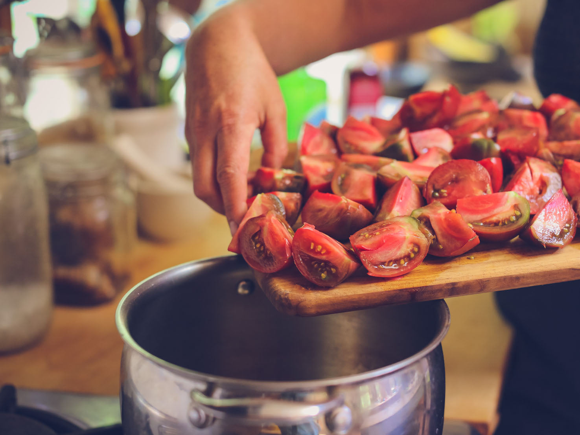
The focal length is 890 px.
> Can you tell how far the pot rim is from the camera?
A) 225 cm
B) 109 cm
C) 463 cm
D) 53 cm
D)
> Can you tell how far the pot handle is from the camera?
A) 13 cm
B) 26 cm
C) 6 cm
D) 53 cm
D)
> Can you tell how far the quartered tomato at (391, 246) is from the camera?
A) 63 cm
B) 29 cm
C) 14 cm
A)
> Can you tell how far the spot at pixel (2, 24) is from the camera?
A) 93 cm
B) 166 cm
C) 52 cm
A)
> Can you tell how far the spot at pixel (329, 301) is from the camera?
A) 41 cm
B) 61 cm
B)
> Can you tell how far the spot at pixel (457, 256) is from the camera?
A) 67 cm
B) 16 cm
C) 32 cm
A)
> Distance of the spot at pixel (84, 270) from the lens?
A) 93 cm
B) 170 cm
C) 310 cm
A)
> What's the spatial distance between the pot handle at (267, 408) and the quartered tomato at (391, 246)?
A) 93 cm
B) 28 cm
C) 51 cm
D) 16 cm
D)
